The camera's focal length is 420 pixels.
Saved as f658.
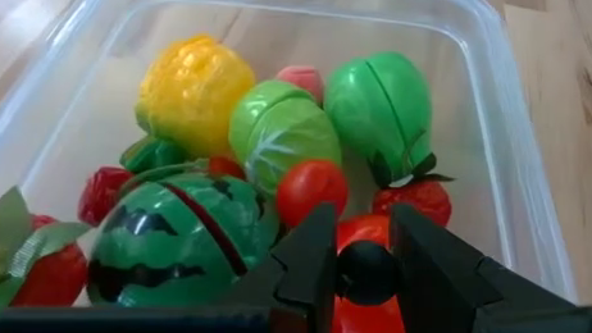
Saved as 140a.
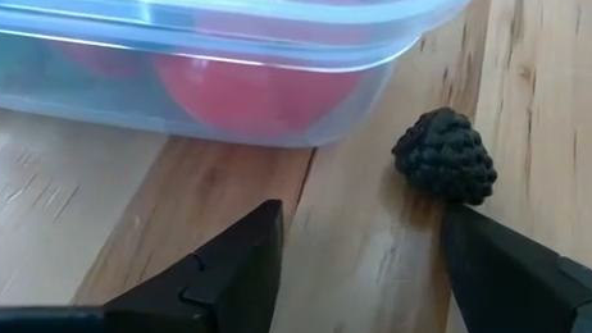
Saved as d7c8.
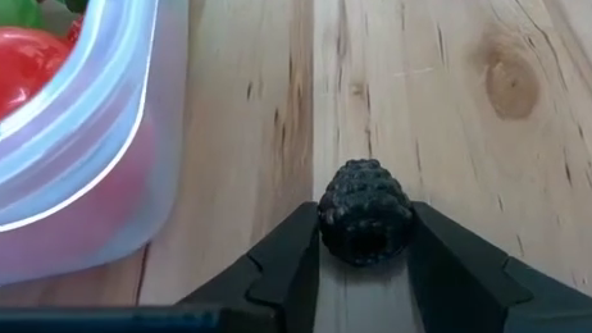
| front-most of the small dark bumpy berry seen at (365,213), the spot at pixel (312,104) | the small dark bumpy berry seen at (365,213) |
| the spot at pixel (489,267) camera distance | 0.07 m |
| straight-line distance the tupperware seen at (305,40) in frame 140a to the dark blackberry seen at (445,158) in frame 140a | 0.05 m |
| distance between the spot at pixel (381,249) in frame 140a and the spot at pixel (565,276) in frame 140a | 0.05 m |
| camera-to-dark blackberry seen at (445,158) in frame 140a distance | 0.10 m |
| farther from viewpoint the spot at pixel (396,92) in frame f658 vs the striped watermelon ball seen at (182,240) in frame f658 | the spot at pixel (396,92) in frame f658 |
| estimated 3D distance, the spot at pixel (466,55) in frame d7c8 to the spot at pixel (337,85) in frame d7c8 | 0.05 m |
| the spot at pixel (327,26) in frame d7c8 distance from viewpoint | 0.15 m |
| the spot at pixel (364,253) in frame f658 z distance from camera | 0.09 m |
